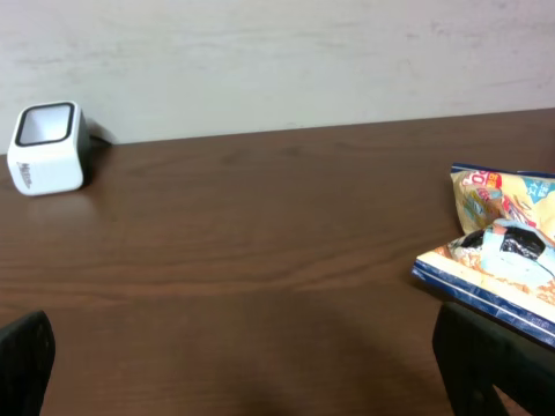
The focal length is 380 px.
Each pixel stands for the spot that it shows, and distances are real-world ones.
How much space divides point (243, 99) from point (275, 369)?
42.0 centimetres

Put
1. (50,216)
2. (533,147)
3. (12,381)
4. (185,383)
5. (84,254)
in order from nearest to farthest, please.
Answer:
1. (12,381)
2. (185,383)
3. (84,254)
4. (50,216)
5. (533,147)

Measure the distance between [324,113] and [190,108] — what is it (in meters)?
0.21

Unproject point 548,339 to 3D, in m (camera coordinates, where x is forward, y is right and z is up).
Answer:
(0.258, 0.172, -0.084)

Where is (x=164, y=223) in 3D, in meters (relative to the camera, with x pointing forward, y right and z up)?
(0.401, -0.124, -0.017)

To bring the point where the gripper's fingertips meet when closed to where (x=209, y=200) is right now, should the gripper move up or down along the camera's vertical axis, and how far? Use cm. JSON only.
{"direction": "up", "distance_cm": 4.3}

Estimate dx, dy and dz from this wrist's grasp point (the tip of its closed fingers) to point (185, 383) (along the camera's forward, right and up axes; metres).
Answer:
(0.159, -0.053, -0.087)

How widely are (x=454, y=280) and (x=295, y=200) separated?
0.645ft

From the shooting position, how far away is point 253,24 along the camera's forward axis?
20.38 inches

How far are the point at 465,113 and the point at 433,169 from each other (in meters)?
0.21

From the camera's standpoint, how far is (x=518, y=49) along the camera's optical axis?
592 millimetres

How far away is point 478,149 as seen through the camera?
0.53 metres

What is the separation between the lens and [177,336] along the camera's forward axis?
11.17 inches

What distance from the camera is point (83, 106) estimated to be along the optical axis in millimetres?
544

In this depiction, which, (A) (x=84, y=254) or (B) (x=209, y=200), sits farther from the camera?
(B) (x=209, y=200)

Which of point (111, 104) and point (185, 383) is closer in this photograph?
point (185, 383)

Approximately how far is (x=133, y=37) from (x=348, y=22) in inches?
11.88

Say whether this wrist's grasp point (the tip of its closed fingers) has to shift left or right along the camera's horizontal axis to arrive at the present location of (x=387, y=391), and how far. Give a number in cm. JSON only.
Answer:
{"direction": "right", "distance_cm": 8.1}

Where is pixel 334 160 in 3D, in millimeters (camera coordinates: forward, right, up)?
(517, 75, 65)

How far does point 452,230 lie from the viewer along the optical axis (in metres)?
0.39

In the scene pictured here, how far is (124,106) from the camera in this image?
0.55 m

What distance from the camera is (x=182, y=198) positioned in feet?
1.45

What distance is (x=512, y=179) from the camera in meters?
0.38

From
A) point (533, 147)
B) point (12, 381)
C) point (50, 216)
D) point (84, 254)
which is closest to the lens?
point (12, 381)

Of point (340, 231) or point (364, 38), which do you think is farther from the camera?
point (364, 38)

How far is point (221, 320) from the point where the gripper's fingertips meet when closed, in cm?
21.3

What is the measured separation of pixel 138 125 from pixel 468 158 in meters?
0.47
